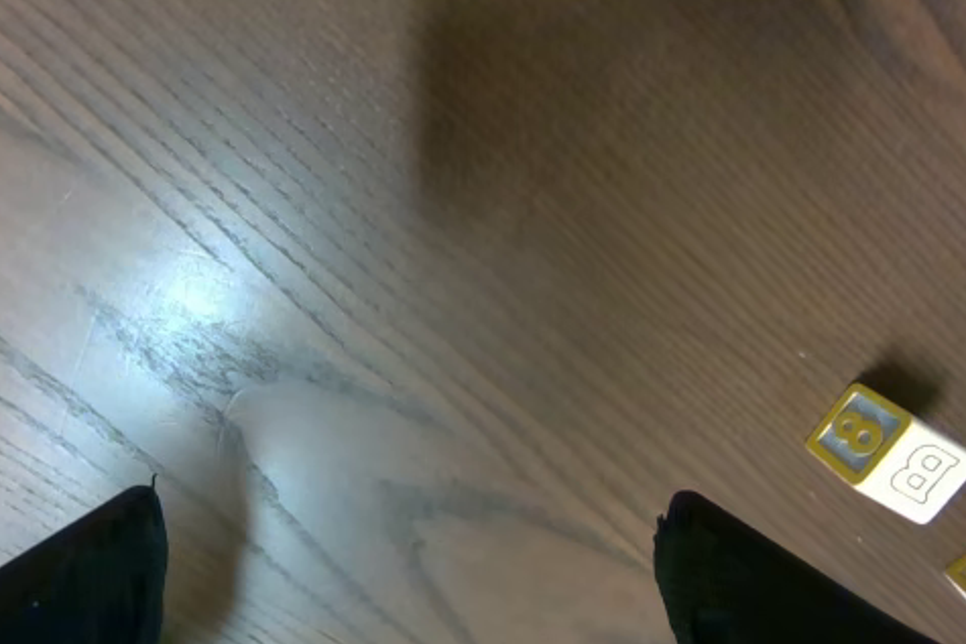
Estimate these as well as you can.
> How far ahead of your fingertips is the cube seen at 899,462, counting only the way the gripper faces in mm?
Roughly 94 mm.
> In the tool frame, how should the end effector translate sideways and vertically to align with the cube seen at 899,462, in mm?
Right 156 mm; down 69 mm.
